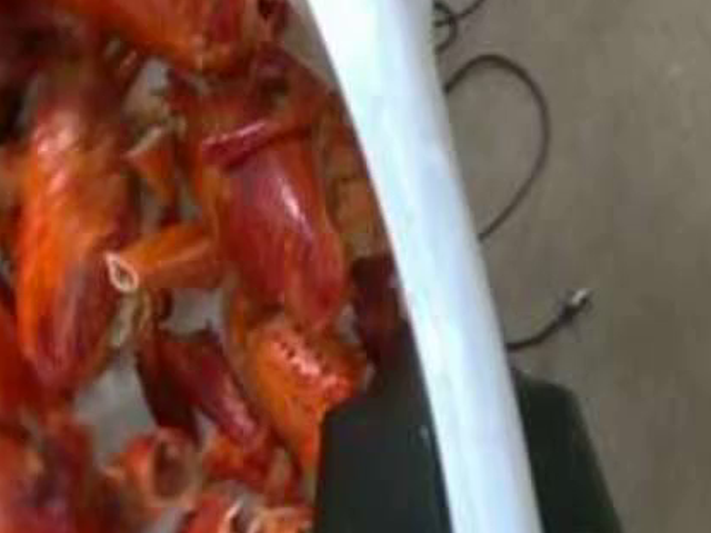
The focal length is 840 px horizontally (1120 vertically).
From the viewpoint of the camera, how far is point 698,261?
3.075 ft

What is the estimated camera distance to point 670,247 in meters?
0.96

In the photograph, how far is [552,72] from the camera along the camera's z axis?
108.7cm

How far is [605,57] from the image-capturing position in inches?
40.96

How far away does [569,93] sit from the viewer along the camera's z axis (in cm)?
106.9

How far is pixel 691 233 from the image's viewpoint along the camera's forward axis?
948mm

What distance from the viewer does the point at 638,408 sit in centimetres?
96.2
